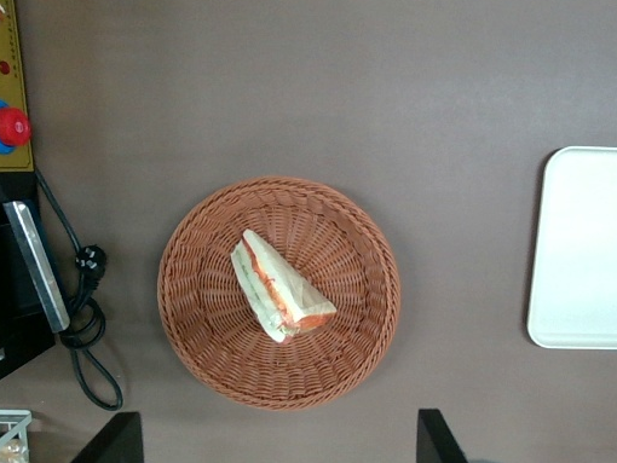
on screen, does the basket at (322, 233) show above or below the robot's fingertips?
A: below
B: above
B
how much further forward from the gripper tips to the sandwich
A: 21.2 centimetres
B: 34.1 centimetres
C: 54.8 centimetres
B
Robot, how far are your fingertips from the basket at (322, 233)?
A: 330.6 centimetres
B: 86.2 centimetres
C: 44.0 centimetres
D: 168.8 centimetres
C
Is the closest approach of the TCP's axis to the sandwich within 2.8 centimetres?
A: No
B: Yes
A
